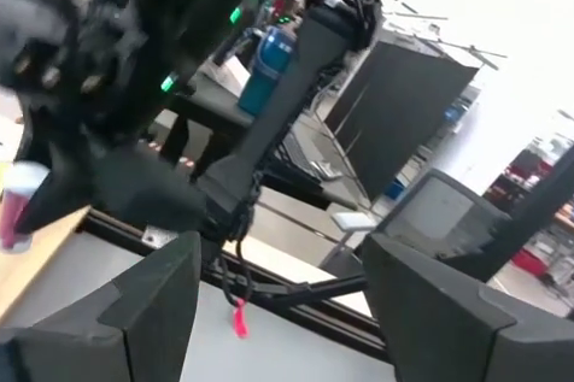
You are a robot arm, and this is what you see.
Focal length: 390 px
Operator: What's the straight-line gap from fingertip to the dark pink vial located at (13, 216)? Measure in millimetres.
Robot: approx. 214 mm
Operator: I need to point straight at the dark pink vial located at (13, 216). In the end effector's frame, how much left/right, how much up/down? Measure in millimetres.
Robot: left 162 mm / down 52 mm
